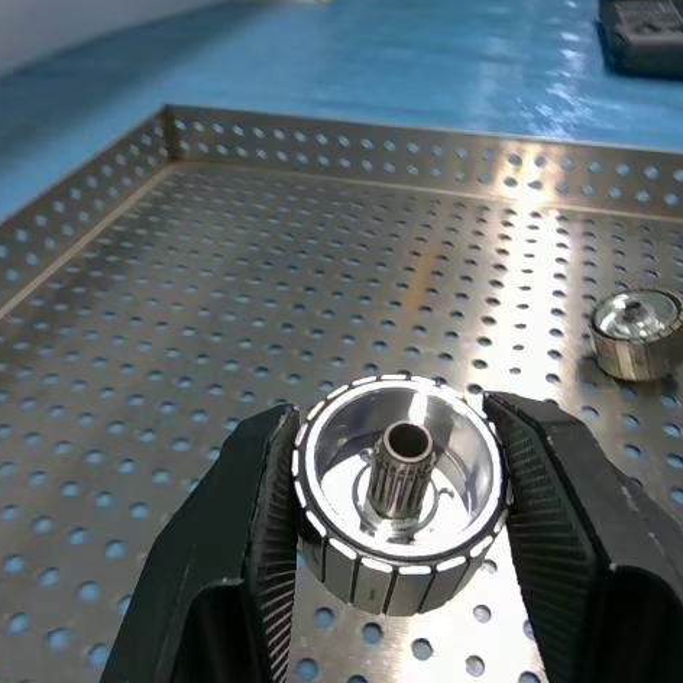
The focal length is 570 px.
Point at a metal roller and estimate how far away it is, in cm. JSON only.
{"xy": [401, 498], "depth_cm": 8.5}
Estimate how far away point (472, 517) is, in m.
0.085
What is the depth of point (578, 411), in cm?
24.1
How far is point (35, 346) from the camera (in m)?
0.282
